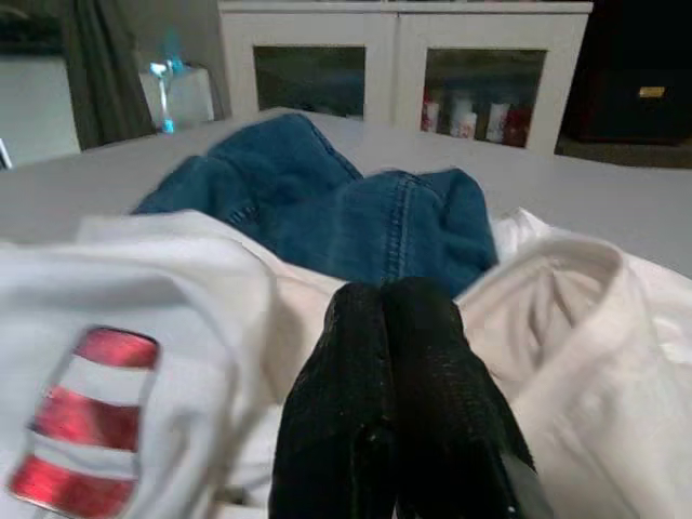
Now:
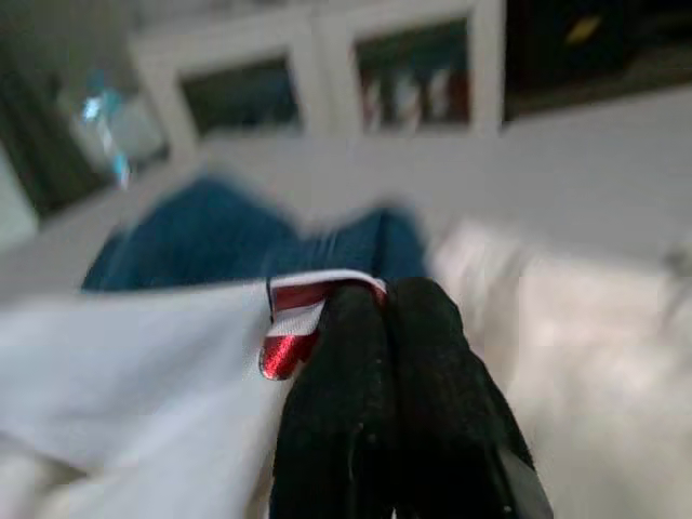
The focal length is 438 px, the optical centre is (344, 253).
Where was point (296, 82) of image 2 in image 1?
[365, 79]
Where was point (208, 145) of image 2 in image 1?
[271, 111]
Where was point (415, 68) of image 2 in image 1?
[478, 96]
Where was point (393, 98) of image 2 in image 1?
[451, 117]
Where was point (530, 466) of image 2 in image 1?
on the gripper
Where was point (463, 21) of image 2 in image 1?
[538, 58]
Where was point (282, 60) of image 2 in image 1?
[361, 51]
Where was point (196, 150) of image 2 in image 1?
[258, 117]
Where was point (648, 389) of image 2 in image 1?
out of view
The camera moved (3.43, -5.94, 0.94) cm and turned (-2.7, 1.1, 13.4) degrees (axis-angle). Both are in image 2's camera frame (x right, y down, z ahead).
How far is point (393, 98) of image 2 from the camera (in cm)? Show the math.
Same point in image 1: (451, 117)
Lens distortion: small
Corrected for the turn = (451, 117) rotated by (2.7, -1.1, -13.4) degrees = (407, 74)
Shift in y = 74 - 98 = -24 px
Pixels from centre = 74 - 253 = -179 px
Depth = (focal length * move down - pixels from centre * move ahead) / shift = (438 * (-5.94) - (-179) * 0.94) / (-24) = (-2601.72 - (-168.26)) / (-24) = -2433.46 / (-24) = 101.4 cm
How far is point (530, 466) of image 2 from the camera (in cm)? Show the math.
Same point in image 1: it moves with the camera, so can't triangulate
Depth by eye ~ 5.8 cm
